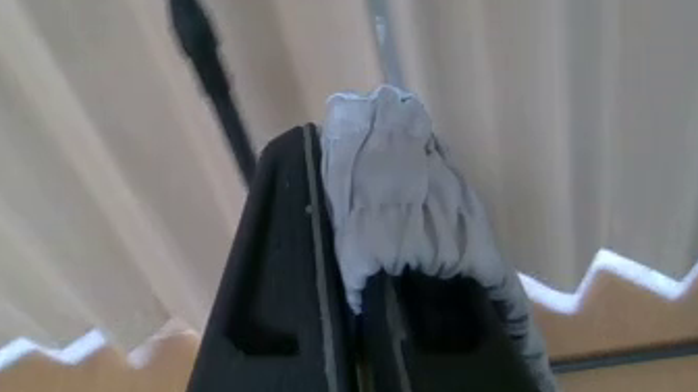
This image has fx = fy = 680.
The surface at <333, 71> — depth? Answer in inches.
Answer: 35.2
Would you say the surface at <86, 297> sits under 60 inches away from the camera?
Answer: Yes
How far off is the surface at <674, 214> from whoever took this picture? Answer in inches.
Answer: 44.0
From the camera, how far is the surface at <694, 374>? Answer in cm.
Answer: 113.7
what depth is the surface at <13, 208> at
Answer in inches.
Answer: 39.8
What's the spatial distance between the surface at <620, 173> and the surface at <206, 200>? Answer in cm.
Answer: 64.2
